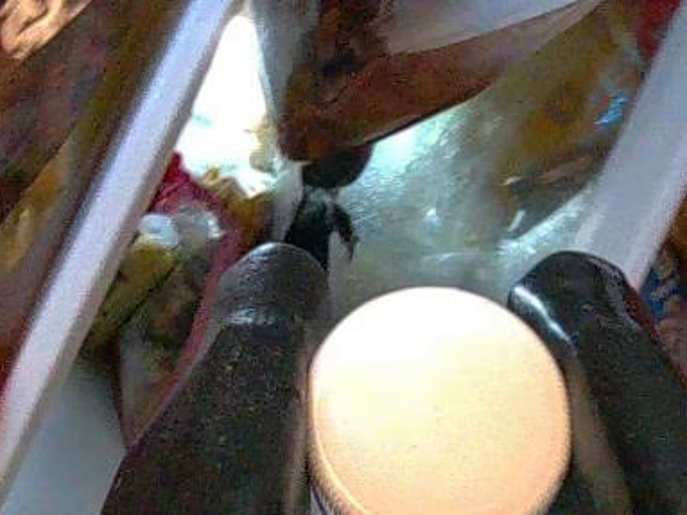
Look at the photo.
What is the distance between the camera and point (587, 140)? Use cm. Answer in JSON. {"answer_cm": 31.1}
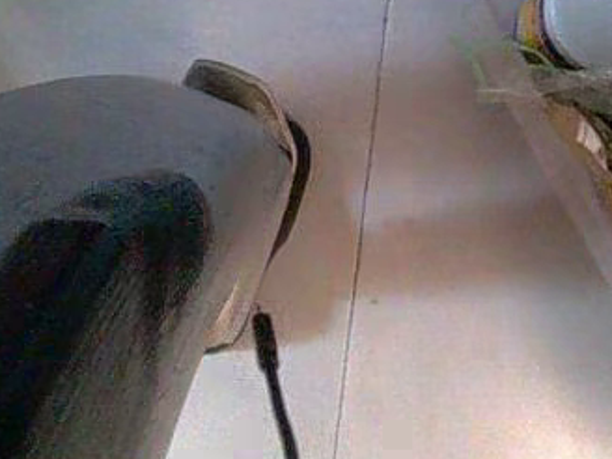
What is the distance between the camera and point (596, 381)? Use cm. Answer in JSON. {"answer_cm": 62.5}
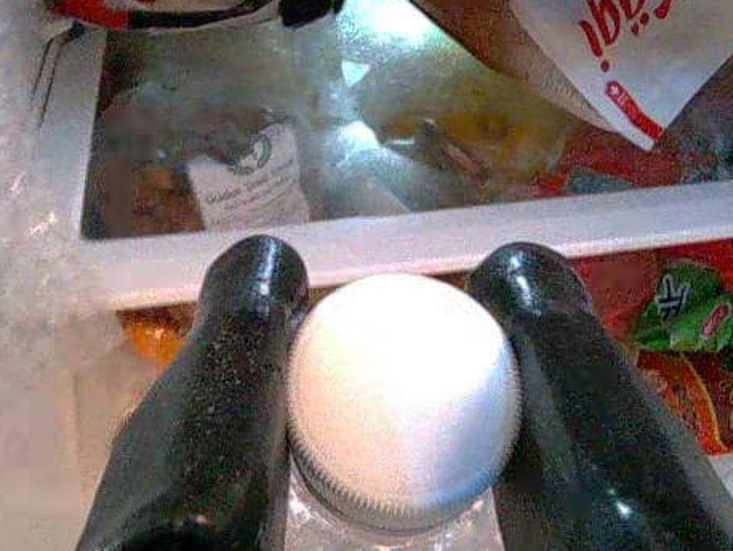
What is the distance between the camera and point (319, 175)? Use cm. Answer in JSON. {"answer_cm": 42.5}
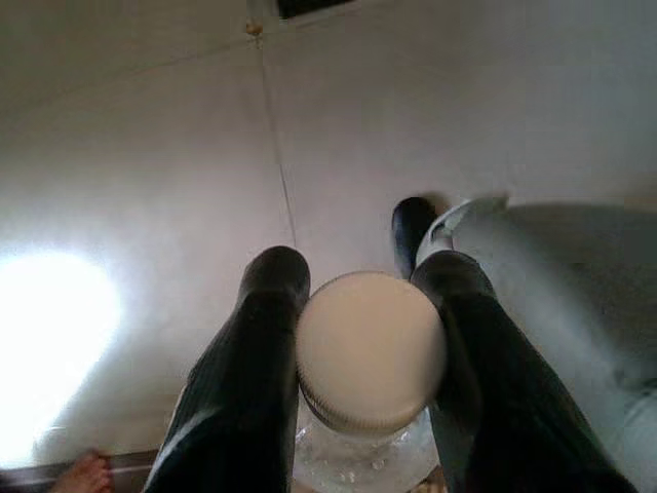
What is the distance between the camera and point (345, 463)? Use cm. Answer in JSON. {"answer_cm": 10.7}
